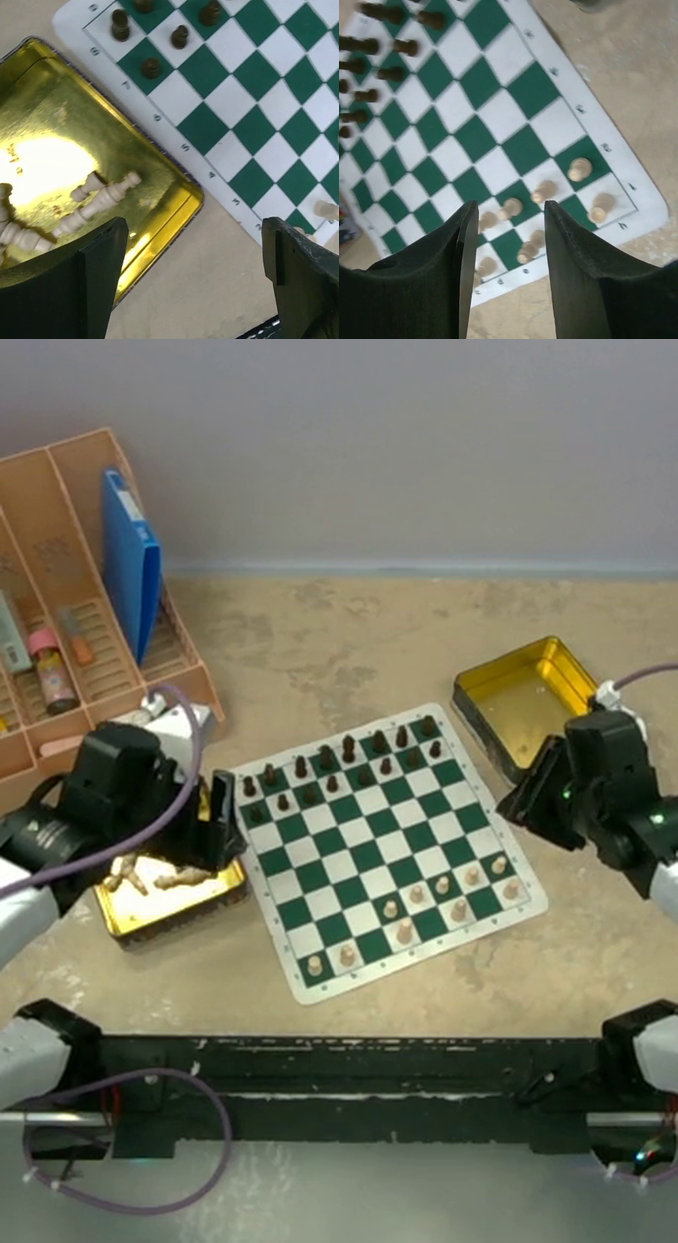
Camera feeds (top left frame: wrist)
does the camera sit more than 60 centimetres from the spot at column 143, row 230 No
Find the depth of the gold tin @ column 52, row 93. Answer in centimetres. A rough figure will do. It's about 26 centimetres away.
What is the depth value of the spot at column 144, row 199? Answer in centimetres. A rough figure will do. The spot at column 144, row 199 sits about 28 centimetres away.
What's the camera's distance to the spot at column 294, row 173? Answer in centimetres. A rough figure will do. The depth is 30 centimetres.
